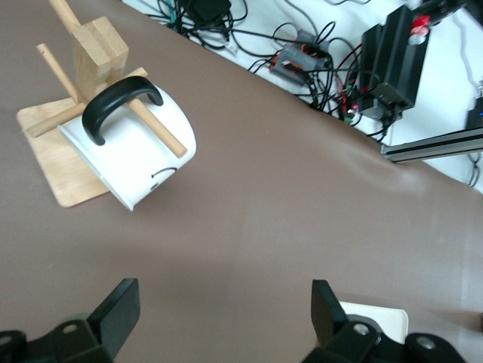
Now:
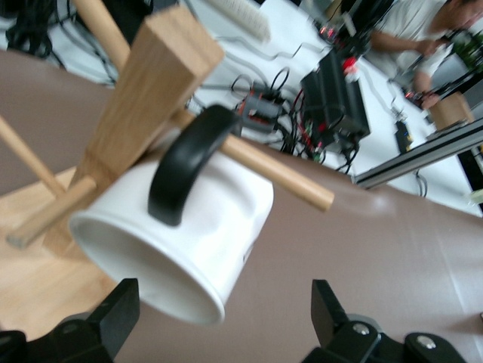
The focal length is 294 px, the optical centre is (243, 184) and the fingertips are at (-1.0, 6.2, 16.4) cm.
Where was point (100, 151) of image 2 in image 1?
[82, 90]
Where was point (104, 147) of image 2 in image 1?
[82, 88]
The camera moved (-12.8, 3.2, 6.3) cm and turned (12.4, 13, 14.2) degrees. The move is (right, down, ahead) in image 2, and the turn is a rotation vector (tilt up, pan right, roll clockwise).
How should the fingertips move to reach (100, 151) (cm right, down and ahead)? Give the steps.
In image 1: (82, 90)
Lens distortion: small
Corrected for the turn = (82, 90) rotated by (-12.4, -13, -14.2) degrees = (-25, 202)
Shift in x = -25 − 100 = -125 px
Pixels from centre = -25 − 243 = -268 px
Depth = (focal length × move right − pixels from centre × move ahead) / shift = (294 × (-12.8) − (-268) × 6.3) / (-125) = (-3763.2 − (-1688.4)) / (-125) = -2074.8 / (-125) = 16.6 cm
Right of the camera = (x − centre x) × depth / focal length = (100 − 243) × 16.6 / 294 = -8.1 cm
Down from the camera = (y − centre y) × depth / focal length = (151 − 184) × 16.6 / 294 = -1.9 cm
Offset = (right, down, depth) − fingertips = (-8.1, -1.9, 16.6) − (-1.0, 6.2, 16.4) = (-7.1, -8.1, 0.2) cm
Between the fingers? no
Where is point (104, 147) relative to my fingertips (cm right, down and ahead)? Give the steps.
In image 1: (82, 88)
Lens distortion: small
Corrected for the turn = (82, 88) rotated by (-12.4, -13, -14.2) degrees = (-25, 200)
Shift in x = -25 − 104 = -129 px
Pixels from centre = -25 − 243 = -268 px
Depth = (focal length × move right − pixels from centre × move ahead) / shift = (294 × (-12.8) − (-268) × 6.3) / (-129) = (-3763.2 − (-1688.4)) / (-129) = -2074.8 / (-129) = 16.1 cm
Right of the camera = (x − centre x) × depth / focal length = (104 − 243) × 16.1 / 294 = -7.6 cm
Down from the camera = (y − centre y) × depth / focal length = (147 − 184) × 16.1 / 294 = -2.0 cm
Offset = (right, down, depth) − fingertips = (-7.6, -2.0, 16.1) − (-1.0, 6.2, 16.4) = (-6.6, -8.2, -0.3) cm
Between the fingers? no
